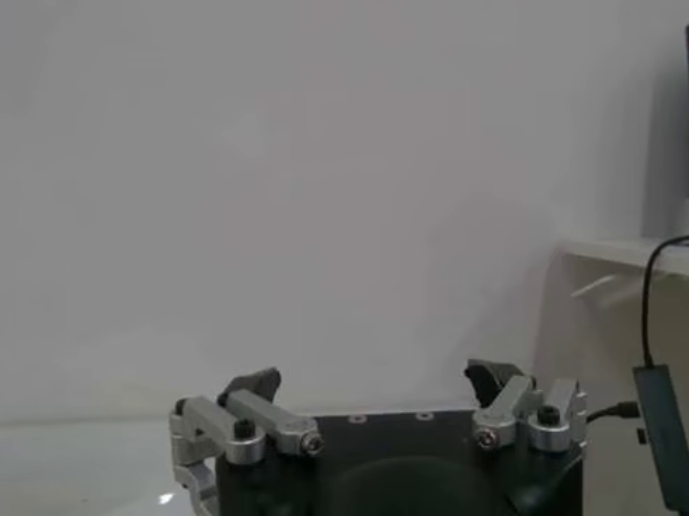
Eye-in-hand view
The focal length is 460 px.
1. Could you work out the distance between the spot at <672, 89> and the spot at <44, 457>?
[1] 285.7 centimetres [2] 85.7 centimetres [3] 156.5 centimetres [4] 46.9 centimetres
[2]
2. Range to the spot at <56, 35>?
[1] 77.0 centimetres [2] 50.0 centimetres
[2]
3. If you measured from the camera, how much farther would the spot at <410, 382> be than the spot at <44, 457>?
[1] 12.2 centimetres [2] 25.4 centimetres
[1]
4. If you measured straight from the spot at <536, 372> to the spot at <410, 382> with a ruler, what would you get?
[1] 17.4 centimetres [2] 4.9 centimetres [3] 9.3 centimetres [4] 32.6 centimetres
[1]
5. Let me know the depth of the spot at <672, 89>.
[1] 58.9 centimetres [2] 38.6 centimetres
[1]
